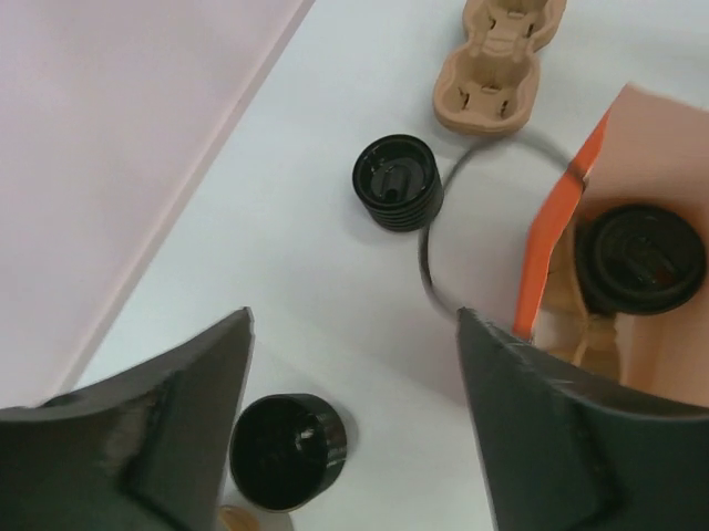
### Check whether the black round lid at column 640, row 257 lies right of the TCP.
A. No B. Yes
B. Yes

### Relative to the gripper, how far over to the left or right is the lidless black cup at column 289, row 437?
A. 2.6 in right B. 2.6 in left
B. 2.6 in left

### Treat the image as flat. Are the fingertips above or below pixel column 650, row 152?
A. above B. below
B. below

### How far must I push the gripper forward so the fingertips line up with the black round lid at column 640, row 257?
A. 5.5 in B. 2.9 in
A. 5.5 in

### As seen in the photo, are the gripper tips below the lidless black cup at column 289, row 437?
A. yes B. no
B. no

